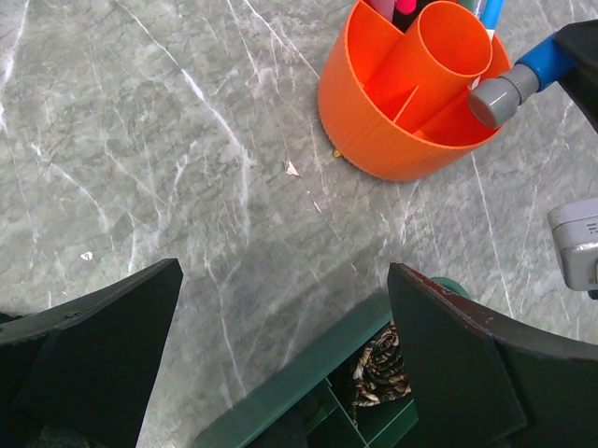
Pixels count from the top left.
the spot at column 222, row 368 z-depth	28 cm
the pot at column 392, row 103 camera depth	29 cm
the spot at column 248, row 80 camera depth	33 cm
lens-to-spot at column 233, row 40 distance	34 cm
relative depth the spot at column 265, row 28 wrt the spot at column 42, row 178	8 cm
range the pot at column 392, row 103 to the spot at column 248, row 80	13 cm
camera depth of the spot at column 469, row 305	10 cm
distance from camera to the spot at column 35, row 124	27 cm
